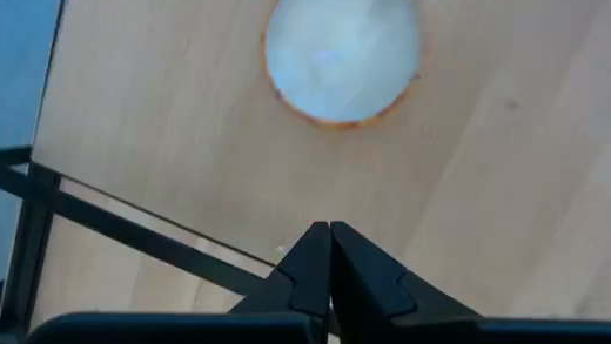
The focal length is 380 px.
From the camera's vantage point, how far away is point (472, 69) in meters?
0.306

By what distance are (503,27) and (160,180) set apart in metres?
0.277

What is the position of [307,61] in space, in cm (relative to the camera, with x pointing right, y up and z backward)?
(0.1, 5.0, -17.2)

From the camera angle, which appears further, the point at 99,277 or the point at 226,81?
the point at 99,277

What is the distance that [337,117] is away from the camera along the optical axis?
0.576 ft

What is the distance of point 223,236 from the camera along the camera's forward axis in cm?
19.1

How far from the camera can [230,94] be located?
17.8 centimetres

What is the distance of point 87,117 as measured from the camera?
18.7cm

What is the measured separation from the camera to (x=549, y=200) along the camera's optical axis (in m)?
0.318

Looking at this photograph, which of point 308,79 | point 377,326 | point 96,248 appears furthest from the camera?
point 96,248

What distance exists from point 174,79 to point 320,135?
2.94 inches

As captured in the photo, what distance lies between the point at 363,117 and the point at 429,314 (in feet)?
0.410

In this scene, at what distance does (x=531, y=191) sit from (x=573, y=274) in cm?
8.2

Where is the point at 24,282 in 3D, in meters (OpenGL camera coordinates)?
(-0.284, -0.112, -0.370)

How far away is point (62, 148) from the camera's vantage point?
0.192 metres

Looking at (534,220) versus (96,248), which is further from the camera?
(96,248)

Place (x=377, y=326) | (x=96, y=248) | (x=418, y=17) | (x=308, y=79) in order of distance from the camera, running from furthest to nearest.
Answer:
(x=96, y=248) → (x=418, y=17) → (x=308, y=79) → (x=377, y=326)

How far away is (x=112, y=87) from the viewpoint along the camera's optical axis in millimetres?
183

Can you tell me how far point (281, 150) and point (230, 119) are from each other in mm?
28

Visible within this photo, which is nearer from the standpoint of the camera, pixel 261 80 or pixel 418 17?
pixel 261 80

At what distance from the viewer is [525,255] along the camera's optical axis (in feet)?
1.076

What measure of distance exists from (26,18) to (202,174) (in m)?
0.291

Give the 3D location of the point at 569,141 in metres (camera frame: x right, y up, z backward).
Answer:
(0.210, 0.024, -0.309)
